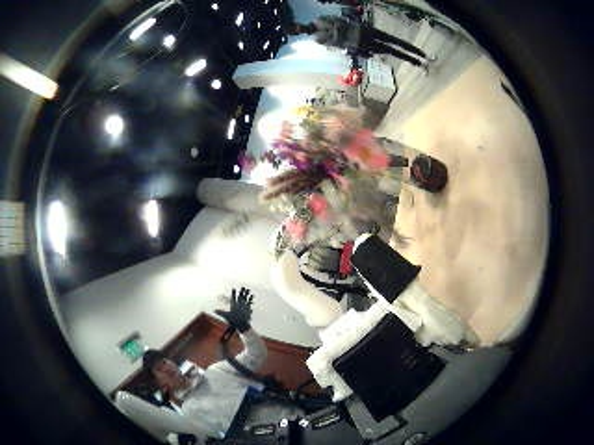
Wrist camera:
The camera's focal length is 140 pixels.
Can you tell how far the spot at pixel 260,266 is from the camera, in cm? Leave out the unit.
206.7
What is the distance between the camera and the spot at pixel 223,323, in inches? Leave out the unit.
48.3
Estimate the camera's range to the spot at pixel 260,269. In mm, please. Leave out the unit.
2020
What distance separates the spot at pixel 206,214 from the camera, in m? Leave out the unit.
2.802
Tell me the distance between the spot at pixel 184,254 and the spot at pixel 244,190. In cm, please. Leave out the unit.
162.7
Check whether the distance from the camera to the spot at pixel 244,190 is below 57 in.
Nope.
